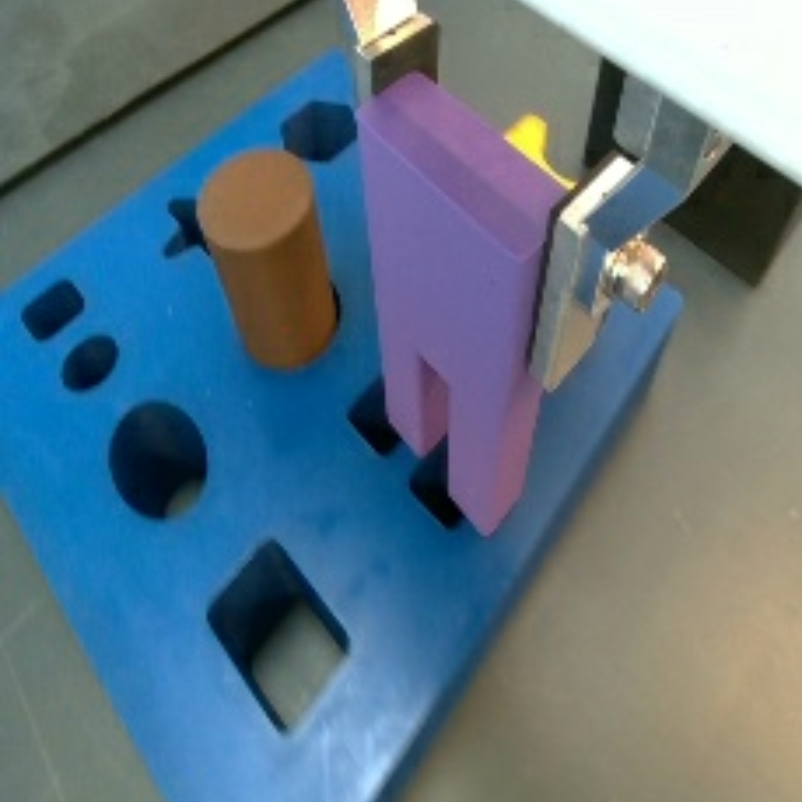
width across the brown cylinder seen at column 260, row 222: 3.8 cm
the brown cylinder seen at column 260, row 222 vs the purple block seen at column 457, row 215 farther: The brown cylinder
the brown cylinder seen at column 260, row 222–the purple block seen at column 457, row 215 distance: 9.3 cm
